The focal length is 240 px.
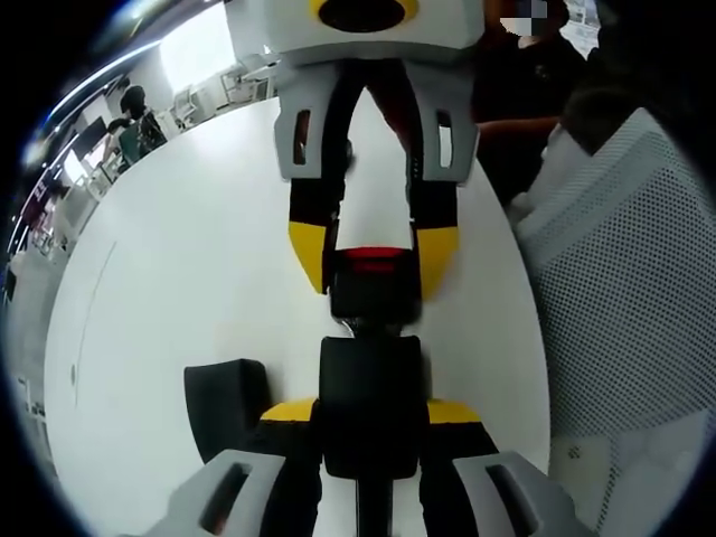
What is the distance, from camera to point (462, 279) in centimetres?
15.7

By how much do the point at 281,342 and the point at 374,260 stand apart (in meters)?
0.078

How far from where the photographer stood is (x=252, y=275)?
0.165 meters

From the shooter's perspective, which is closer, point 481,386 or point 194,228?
point 481,386

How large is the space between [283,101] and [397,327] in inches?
5.37

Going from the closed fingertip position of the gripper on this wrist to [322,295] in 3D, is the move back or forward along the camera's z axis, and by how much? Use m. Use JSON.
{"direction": "forward", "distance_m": 0.040}

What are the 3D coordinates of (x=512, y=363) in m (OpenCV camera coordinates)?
(0.094, 0.050, 0.127)

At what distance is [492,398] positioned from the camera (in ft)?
0.389

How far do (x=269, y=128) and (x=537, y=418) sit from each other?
1.573 ft

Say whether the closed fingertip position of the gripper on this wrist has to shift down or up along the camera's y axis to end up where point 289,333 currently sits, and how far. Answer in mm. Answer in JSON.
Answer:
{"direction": "up", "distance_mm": 27}

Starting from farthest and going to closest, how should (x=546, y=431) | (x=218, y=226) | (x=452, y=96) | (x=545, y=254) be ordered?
(x=218, y=226) > (x=545, y=254) > (x=546, y=431) > (x=452, y=96)

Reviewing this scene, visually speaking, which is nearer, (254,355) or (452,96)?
(452,96)

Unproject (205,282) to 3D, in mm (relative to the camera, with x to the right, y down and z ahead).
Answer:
(-138, -3, 165)

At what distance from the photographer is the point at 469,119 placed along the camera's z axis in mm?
80

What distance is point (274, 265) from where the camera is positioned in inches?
6.63

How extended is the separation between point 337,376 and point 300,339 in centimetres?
4.9

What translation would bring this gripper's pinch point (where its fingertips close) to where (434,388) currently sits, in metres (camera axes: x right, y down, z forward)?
(0.035, 0.002, 0.009)

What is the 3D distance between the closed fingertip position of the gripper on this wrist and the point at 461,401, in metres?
0.052

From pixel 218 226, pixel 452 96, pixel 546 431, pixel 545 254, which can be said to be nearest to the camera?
pixel 452 96

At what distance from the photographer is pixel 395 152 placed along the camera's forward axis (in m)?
0.233

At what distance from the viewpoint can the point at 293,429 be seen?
71mm

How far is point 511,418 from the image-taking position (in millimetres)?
111

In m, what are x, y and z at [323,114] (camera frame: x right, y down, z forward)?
(-0.021, -0.078, 0.086)

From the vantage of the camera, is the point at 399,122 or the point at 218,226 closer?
the point at 399,122

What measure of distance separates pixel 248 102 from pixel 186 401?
4.061 m

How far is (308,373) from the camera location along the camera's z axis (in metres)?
0.132
